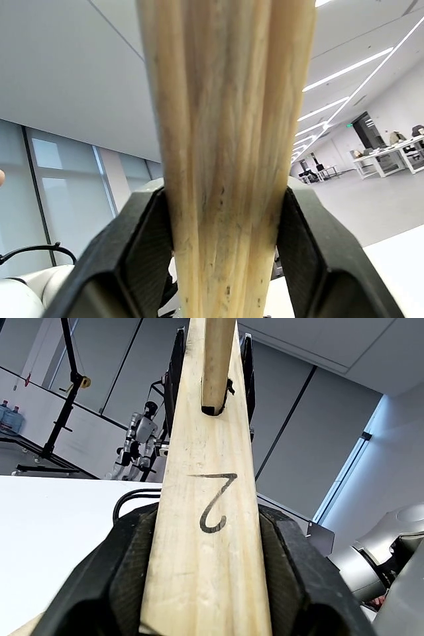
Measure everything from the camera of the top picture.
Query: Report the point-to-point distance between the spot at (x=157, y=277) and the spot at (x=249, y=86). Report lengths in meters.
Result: 0.070
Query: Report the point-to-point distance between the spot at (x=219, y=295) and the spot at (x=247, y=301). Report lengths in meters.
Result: 0.015
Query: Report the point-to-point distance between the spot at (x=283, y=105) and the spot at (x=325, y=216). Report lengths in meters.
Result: 0.036
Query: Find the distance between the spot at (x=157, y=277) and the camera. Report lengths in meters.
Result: 0.070
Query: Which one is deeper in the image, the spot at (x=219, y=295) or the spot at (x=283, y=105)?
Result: spot at (x=219, y=295)
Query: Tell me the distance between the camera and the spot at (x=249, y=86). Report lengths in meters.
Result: 0.060
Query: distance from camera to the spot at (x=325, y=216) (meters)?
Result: 0.061
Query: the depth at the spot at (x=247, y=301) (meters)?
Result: 0.095
